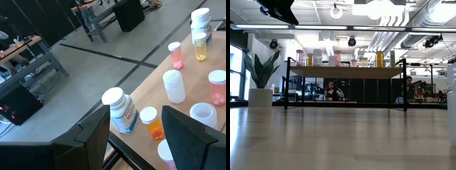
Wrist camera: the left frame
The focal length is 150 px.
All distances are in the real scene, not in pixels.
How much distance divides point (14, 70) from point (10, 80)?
0.327 meters

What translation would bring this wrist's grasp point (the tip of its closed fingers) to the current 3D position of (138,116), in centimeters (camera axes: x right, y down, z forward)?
(3.2, 4.3, 18.9)

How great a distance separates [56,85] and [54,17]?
7.912 feet

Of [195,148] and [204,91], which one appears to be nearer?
[195,148]

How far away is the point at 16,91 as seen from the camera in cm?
238.5

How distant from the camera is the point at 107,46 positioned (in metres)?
3.358

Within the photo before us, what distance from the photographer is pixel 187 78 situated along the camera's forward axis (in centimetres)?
32.6

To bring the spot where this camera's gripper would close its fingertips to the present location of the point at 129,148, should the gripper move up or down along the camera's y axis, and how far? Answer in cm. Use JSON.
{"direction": "down", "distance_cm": 7.9}

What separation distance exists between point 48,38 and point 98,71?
2502 mm

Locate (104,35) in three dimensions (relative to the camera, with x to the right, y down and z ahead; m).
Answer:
(-0.216, -1.272, 3.942)

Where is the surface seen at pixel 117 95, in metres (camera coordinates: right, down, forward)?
(0.009, 0.017, 0.252)

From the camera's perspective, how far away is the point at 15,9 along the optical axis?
376.6 cm

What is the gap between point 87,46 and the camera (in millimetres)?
3857

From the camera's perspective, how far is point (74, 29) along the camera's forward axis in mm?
4799

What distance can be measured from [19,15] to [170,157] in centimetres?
466.4

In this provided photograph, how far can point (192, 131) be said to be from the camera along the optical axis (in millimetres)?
66

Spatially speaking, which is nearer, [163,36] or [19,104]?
[19,104]

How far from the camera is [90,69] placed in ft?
9.400

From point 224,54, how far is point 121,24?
3506 millimetres

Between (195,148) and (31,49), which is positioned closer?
(195,148)

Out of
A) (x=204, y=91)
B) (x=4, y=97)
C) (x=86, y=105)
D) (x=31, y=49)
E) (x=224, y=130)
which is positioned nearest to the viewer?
(x=204, y=91)

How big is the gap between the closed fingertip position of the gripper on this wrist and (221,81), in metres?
0.179

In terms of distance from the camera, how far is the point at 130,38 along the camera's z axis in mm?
3172

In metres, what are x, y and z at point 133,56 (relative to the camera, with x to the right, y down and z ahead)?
(0.340, -0.472, 2.559)

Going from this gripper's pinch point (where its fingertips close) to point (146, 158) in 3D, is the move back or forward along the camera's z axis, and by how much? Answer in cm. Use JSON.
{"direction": "forward", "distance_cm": 13.0}

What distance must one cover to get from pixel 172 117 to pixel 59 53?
4528mm

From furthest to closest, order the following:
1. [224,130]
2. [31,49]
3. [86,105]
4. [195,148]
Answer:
[31,49] → [86,105] → [224,130] → [195,148]
